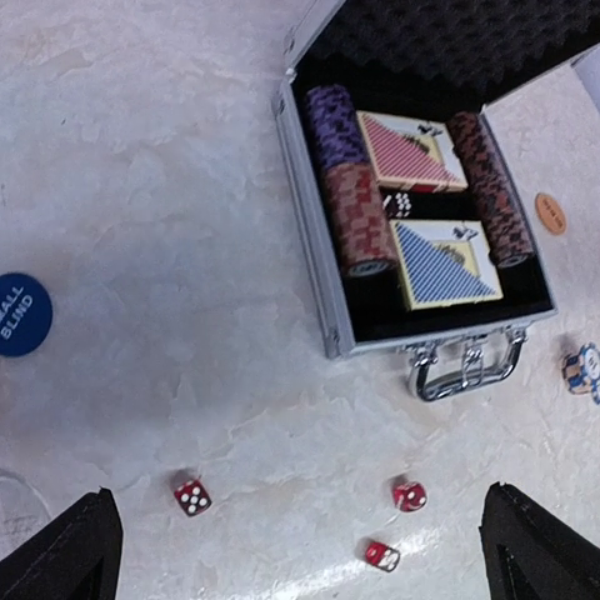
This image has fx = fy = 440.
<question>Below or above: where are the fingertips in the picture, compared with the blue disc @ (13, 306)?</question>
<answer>below</answer>
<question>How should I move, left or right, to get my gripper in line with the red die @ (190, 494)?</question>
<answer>left</answer>
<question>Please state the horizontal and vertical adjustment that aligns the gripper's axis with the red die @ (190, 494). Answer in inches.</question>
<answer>left: 2.2, then down: 4.0</answer>
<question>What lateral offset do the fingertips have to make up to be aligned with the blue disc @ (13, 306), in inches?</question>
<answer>left: 6.3</answer>
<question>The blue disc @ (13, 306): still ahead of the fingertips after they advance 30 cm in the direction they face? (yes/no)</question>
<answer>no</answer>
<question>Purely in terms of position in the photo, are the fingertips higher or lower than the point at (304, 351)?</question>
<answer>lower</answer>
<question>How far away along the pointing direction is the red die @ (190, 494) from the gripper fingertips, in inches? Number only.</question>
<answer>3.4</answer>
